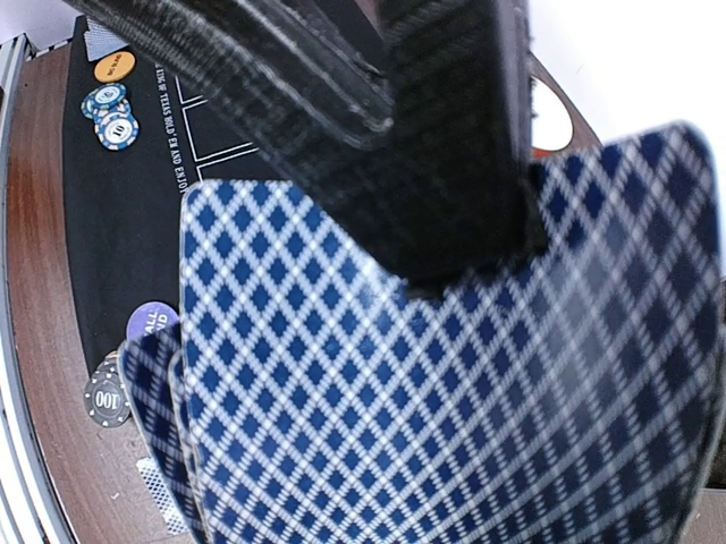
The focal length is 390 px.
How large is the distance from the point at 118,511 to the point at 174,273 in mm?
191

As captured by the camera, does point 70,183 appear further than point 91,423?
Yes

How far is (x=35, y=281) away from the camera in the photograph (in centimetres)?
24.1

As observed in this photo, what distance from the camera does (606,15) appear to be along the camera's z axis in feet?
1.206

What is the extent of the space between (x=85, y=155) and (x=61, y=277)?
0.118 m

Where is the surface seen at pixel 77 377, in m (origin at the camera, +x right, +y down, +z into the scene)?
(-0.223, 0.084, 0.228)

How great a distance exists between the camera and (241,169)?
0.312 meters

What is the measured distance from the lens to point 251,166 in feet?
1.034

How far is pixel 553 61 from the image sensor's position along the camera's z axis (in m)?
0.478

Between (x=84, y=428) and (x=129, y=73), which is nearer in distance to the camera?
(x=84, y=428)

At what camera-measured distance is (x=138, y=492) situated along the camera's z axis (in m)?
0.213

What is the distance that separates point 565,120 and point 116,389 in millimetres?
474

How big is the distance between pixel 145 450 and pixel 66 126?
0.317m

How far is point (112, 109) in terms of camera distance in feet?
0.976

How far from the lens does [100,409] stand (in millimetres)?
199

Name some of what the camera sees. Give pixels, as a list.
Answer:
- playing cards [431,375]

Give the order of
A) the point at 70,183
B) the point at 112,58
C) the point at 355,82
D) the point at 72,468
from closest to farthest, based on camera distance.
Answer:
the point at 355,82 → the point at 72,468 → the point at 70,183 → the point at 112,58

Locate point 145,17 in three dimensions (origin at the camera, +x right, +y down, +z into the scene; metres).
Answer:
(-0.025, -0.028, 0.032)
